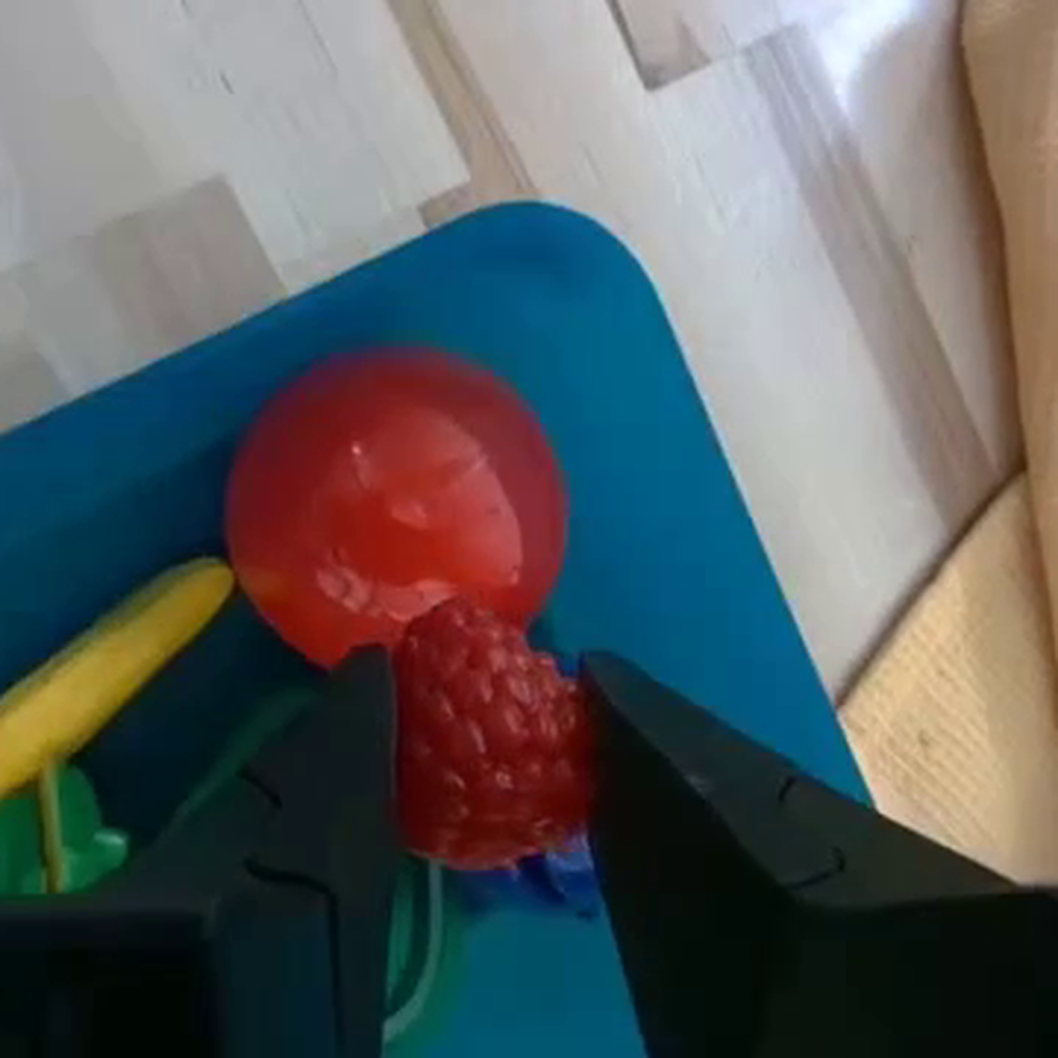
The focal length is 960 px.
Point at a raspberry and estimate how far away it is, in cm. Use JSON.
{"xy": [492, 715], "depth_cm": 9.5}
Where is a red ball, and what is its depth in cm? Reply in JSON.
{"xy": [395, 486], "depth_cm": 13.8}
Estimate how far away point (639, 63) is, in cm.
19.6
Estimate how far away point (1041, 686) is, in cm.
22.7
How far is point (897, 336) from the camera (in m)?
0.215
